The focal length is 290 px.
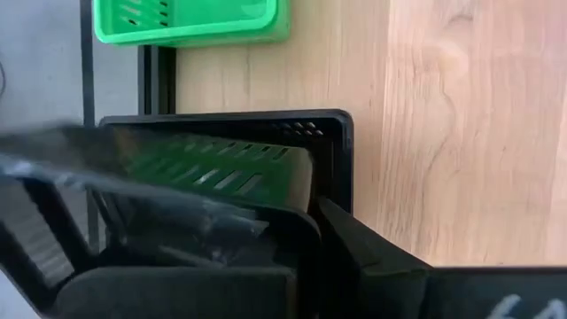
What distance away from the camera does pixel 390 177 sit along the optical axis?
178 millimetres

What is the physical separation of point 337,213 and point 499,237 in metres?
0.13

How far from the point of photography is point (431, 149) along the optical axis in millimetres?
170

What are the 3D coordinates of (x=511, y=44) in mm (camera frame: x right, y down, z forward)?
(123, -64, 155)

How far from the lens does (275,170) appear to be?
107mm

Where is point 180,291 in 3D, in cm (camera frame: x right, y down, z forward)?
(-1.3, 1.6, 3.5)

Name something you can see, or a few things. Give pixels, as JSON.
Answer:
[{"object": "black basket wall", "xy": [305, 191]}]

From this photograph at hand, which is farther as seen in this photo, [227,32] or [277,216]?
[227,32]

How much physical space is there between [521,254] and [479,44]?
4.74 inches

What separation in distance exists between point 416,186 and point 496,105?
0.06 metres

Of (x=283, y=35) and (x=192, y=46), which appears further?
(x=192, y=46)

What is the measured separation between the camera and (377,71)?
0.18 metres

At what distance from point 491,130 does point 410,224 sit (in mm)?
70

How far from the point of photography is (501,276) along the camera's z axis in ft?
0.11

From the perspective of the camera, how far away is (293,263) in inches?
2.39

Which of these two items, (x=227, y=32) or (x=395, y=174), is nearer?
(x=227, y=32)

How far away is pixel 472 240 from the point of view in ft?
0.55

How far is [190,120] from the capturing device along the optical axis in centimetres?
15.5
